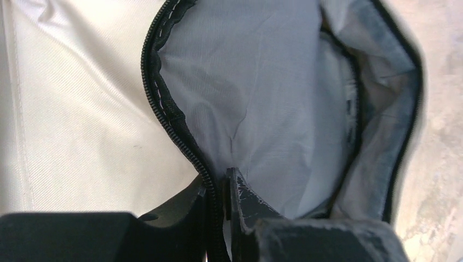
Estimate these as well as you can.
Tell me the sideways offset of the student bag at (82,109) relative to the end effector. left: 13.4 cm
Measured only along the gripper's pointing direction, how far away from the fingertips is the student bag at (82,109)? around 8.0 cm
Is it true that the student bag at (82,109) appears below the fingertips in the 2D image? no
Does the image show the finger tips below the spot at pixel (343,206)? no
